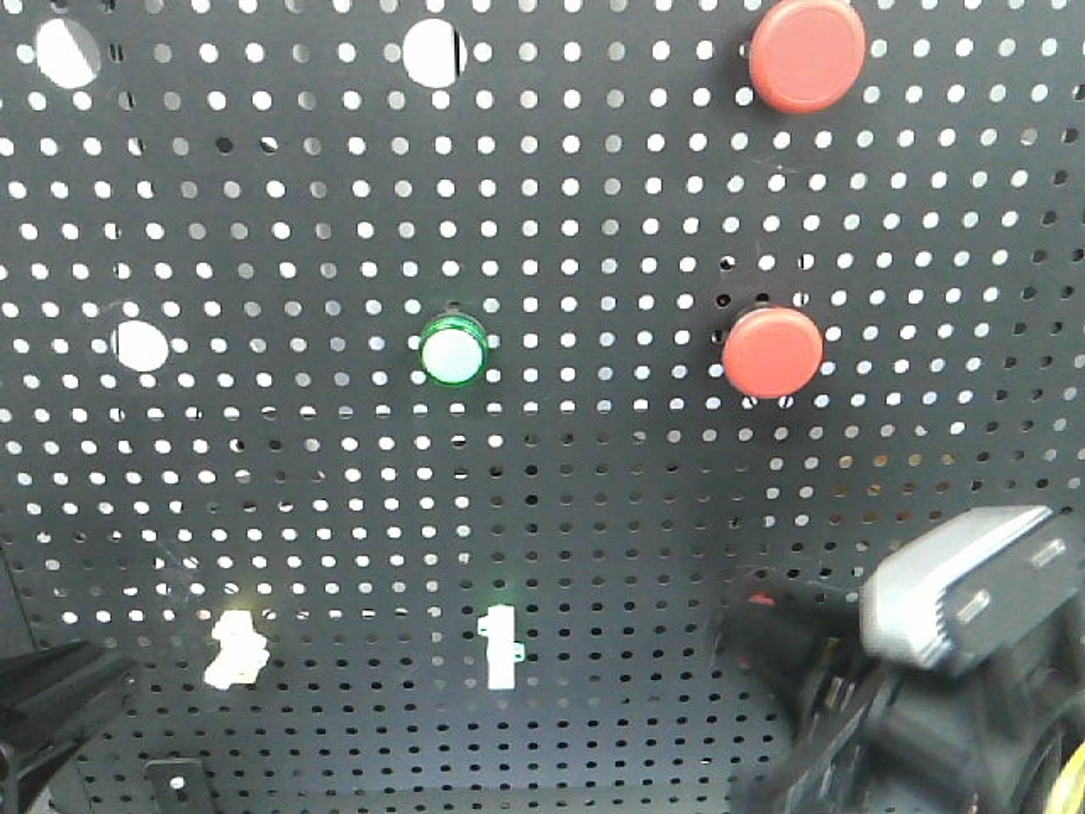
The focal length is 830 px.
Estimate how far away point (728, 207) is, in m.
0.323
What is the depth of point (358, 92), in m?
0.299
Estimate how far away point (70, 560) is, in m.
0.391
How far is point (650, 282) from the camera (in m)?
0.335
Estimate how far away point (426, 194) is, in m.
0.316
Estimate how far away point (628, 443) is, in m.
0.367
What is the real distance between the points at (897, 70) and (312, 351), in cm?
24.8
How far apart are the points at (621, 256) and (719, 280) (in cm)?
4.2
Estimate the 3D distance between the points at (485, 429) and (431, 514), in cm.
5.0
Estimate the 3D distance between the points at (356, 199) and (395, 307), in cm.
4.5
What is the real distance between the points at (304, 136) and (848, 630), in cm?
29.5
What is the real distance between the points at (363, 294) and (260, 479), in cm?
10.1
